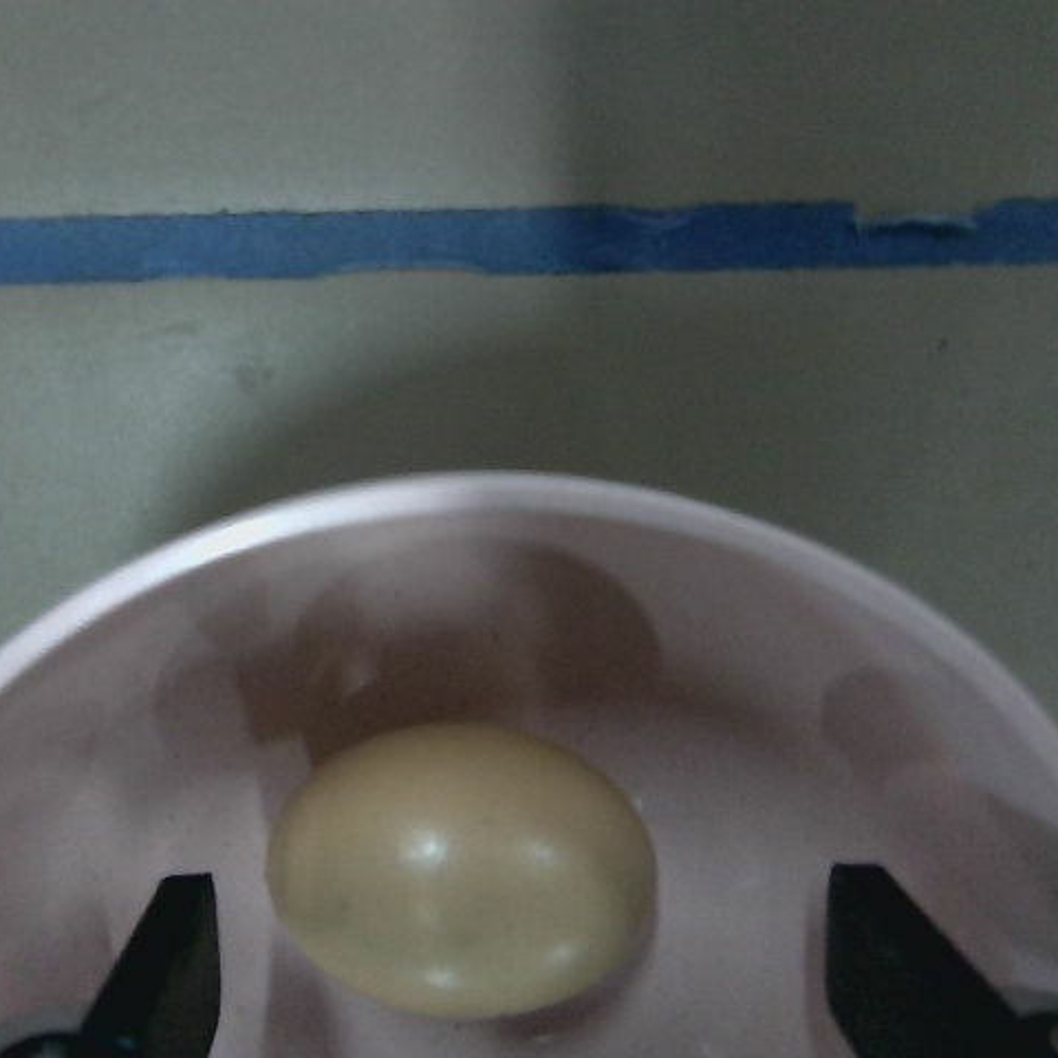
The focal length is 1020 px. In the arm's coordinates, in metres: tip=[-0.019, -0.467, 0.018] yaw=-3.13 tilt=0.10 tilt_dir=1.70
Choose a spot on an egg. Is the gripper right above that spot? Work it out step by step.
Egg: pixel (461, 871)
Going straight down, the gripper lands at: (515, 899)
Error right in the picture: about -0.009 m
Error up in the picture: about 0.015 m
Picture right, in the arm's axes = (cos(yaw), sin(yaw)) = (cos(-3.13), sin(-3.13)) = (-1.000, -0.012)
Picture up, in the arm's axes = (-sin(yaw), cos(yaw)) = (0.012, -1.000)
Move = error right * picture right + error up * picture up = -0.009 * (-1.000, -0.012) + 0.015 * (0.012, -1.000) = (0.009, -0.015) m
Goal = tip + move = (-0.019, -0.467) + (0.009, -0.015) = (-0.010, -0.482) m
Distance to move = sqrt(0.009^2 + (-0.015)^2) = 0.017 m
Lined up (within 0.02 m)? 0.017 < 0.02, so yes
